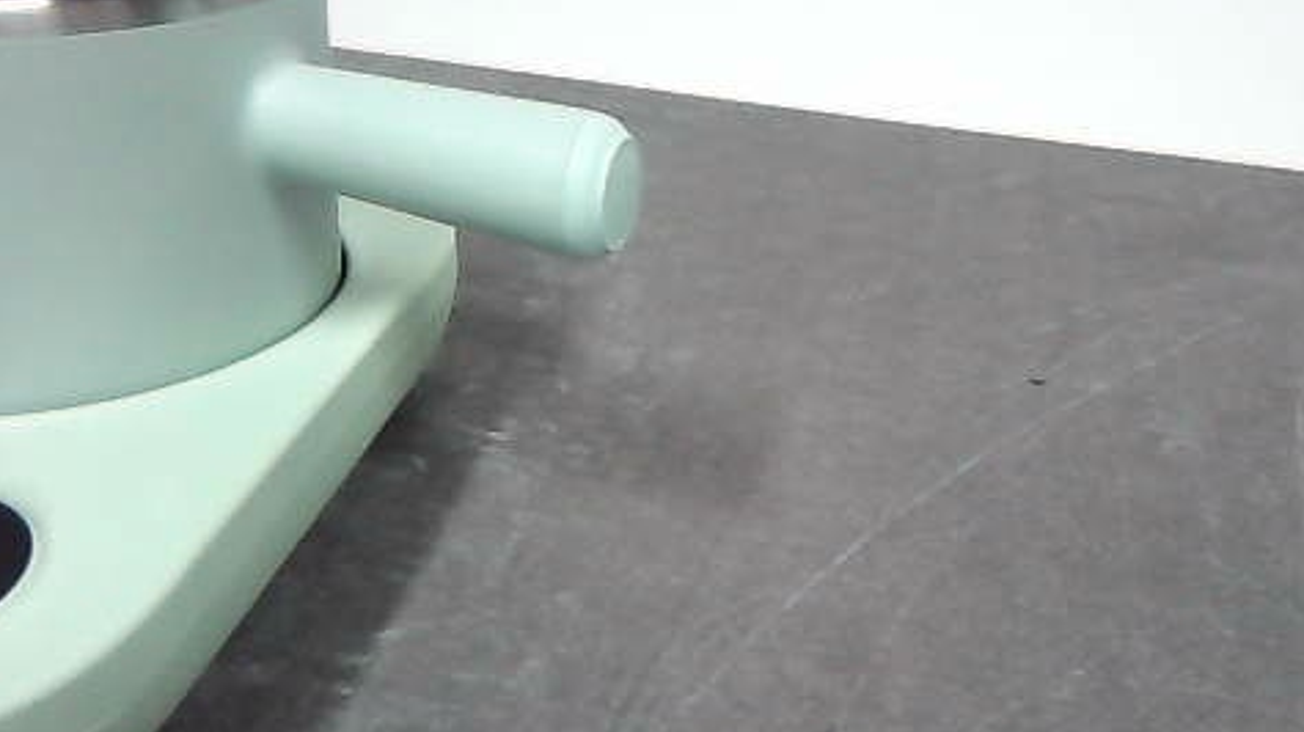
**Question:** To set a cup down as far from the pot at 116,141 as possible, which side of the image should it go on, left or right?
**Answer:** right

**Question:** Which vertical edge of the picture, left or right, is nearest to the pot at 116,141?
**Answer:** left

